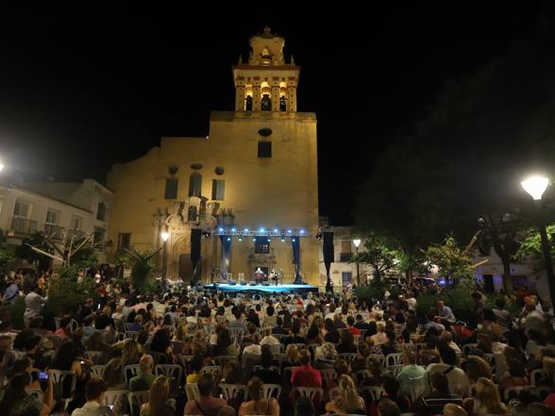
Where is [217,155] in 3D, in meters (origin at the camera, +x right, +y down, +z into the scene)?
(-5.21, -4.58, 27.84)

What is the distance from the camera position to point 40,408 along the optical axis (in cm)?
311

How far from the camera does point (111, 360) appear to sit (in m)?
3.72

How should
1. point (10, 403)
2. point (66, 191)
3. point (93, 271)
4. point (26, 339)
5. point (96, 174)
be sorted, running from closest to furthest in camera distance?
point (10, 403)
point (26, 339)
point (93, 271)
point (66, 191)
point (96, 174)

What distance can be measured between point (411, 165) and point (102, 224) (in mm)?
22997

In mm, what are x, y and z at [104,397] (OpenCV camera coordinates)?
(-1886, 2062, 3461)

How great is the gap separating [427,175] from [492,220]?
352 cm

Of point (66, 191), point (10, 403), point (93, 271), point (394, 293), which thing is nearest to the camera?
point (10, 403)

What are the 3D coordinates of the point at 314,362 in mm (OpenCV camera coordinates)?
(566, 2370, 4973)

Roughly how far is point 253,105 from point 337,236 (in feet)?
50.1

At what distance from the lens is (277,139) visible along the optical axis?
28340 millimetres

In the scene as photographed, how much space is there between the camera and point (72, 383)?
160 inches

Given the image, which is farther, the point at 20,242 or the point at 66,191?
the point at 66,191

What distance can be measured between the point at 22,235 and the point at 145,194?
970cm

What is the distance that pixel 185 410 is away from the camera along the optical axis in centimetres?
311

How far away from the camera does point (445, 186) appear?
15.2 metres

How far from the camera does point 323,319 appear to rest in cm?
827

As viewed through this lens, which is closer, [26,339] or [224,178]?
[26,339]

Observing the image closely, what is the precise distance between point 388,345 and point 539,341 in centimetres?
247

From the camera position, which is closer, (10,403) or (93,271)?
(10,403)

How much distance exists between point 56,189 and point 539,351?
2893cm

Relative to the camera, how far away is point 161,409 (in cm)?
294

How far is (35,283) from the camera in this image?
552 inches
